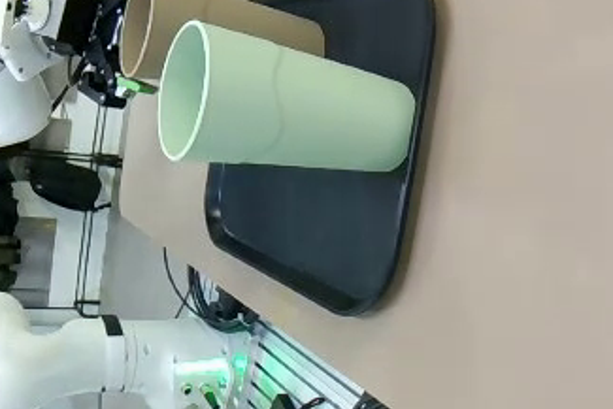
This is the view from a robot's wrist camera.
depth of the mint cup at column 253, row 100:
38.7cm
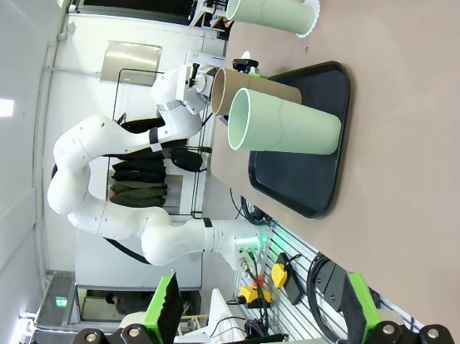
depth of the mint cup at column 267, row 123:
38.5cm
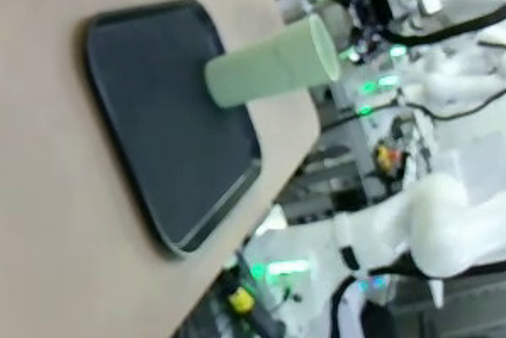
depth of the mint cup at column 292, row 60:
74.5cm
